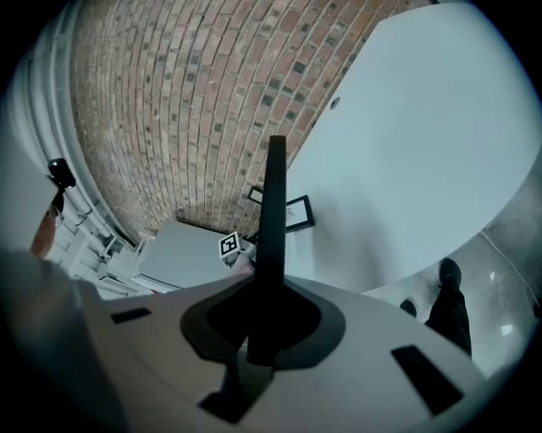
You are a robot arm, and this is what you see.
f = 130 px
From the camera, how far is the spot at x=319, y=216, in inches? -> About 13.1 in.
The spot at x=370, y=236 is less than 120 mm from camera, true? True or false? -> False.
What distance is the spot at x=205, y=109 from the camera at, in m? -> About 0.450 m.
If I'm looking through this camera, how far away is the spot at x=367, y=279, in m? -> About 0.162 m.
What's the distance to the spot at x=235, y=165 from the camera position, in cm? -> About 67.2 cm.
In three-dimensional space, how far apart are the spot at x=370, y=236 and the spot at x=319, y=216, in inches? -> About 6.2 in.
